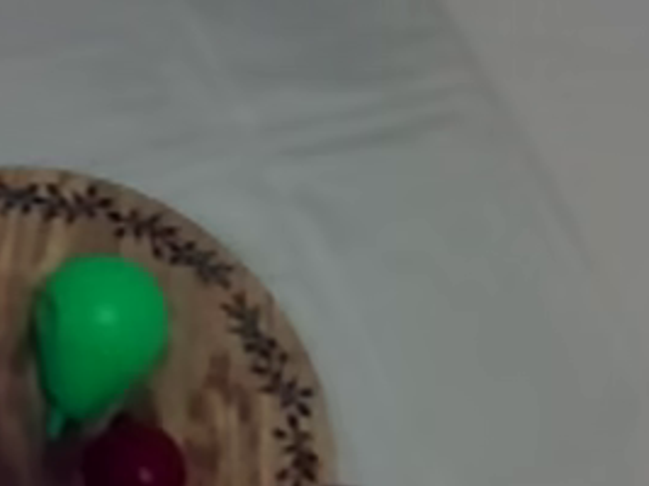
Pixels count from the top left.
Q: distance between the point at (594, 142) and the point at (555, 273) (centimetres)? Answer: I'd say 11.0 cm.
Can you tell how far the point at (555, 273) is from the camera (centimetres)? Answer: The point at (555, 273) sits about 63.1 cm away.
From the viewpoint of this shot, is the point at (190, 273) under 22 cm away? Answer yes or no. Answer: No
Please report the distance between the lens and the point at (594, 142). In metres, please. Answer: Roughly 0.671 m from the viewpoint.
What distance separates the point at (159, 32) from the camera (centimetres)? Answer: About 59.7 cm from the camera.
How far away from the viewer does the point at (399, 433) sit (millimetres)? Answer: Around 530 mm.
